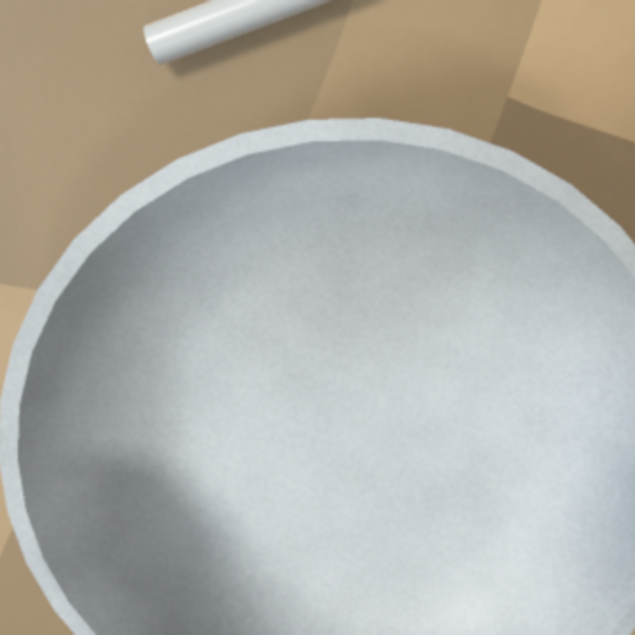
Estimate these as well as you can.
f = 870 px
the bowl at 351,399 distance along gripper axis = 4.7 cm
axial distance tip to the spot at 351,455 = 4.7 cm
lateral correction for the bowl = 0.5 cm to the right
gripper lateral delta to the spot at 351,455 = 0.5 cm to the right
